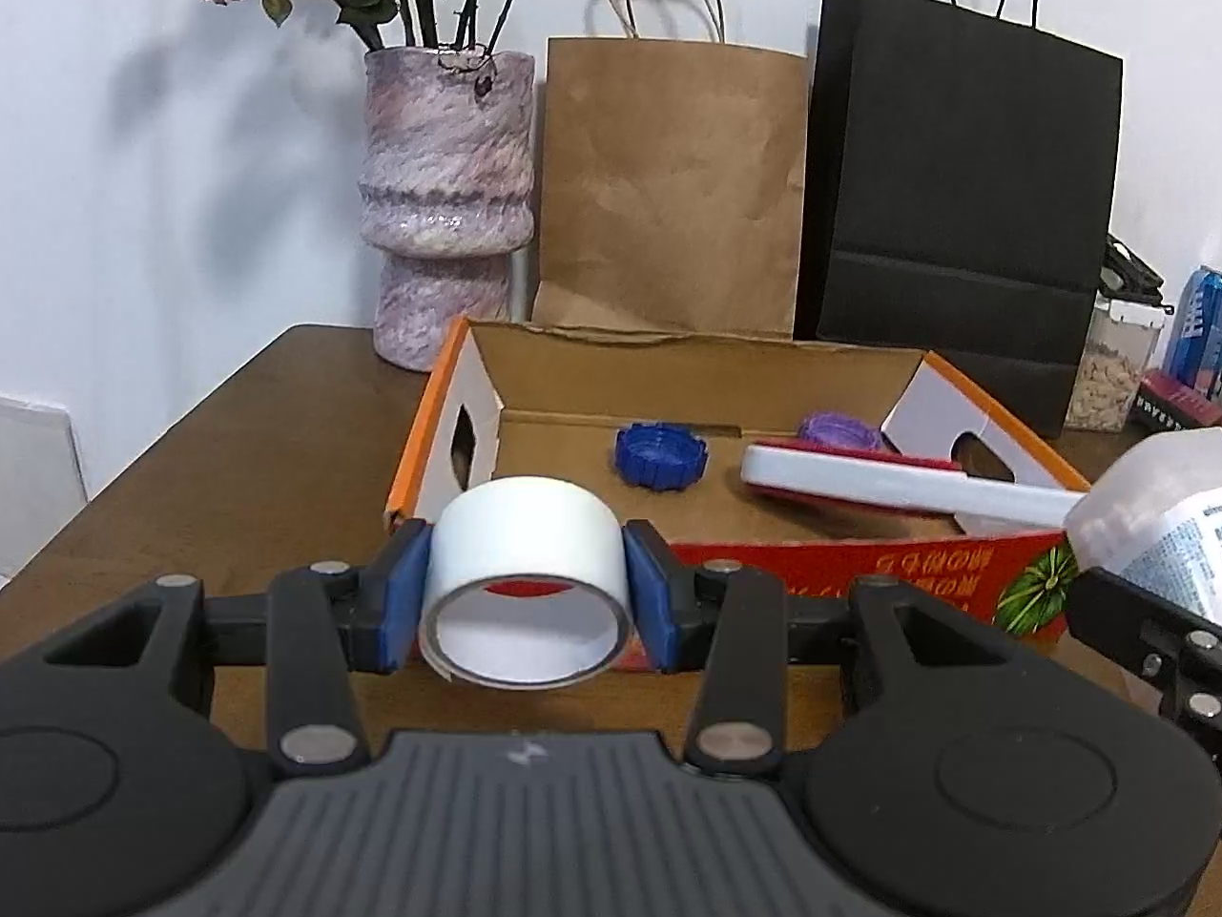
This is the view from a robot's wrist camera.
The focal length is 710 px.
The blue cap at (652, 454) has a width of 5.4 cm.
The image puts the blue cap at (652, 454) at a depth of 39.9 cm.
